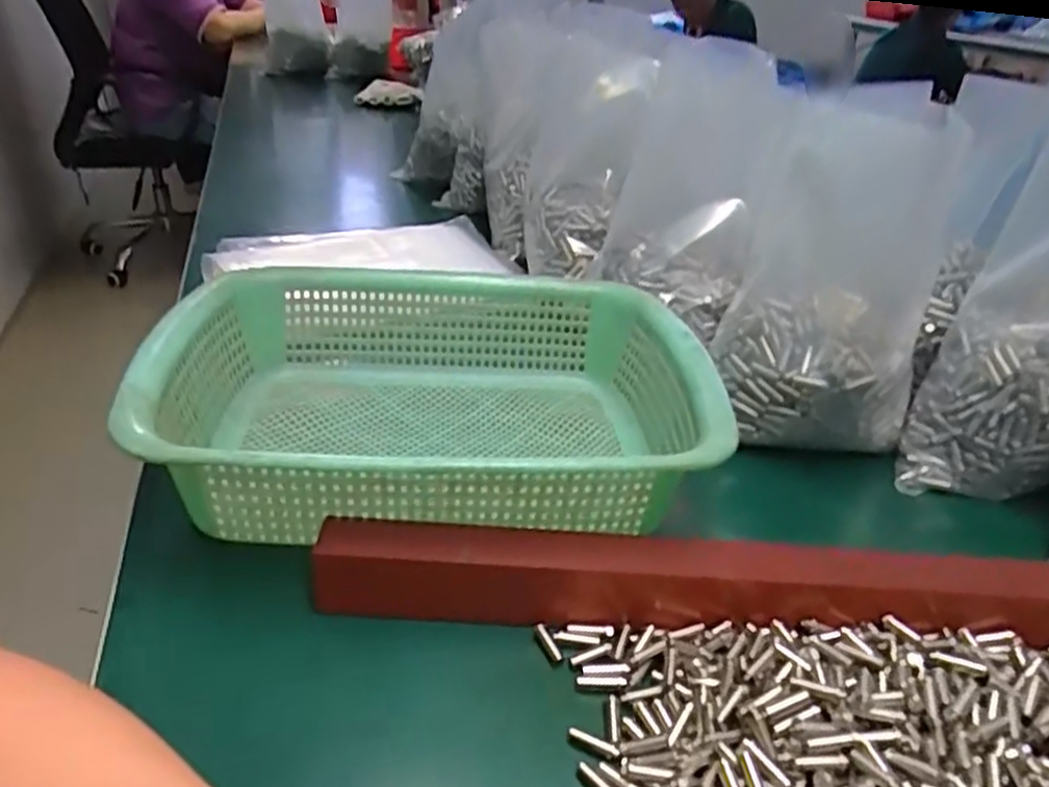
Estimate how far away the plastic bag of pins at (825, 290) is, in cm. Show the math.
Edge pixels: (879, 85), (791, 447)
Actual size ≈ 24.2 cm
Size in the image = √((879 - 791)² + (447 - 85)²) = 373 px
Focal length ≈ 730 px
Distance = focal length · actual size / size in the image = 730 · 24.2 / 373 = 47.4 cm
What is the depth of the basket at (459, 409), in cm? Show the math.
Edge pixels: (107, 417), (734, 413)
Actual size ≈ 37.0 cm
Size in the image = √((734 - 107)² + (417 - 413)²) = 627 px
Distance = focal length · actual size / size in the image = 730 · 37.0 / 627 = 43.1 cm
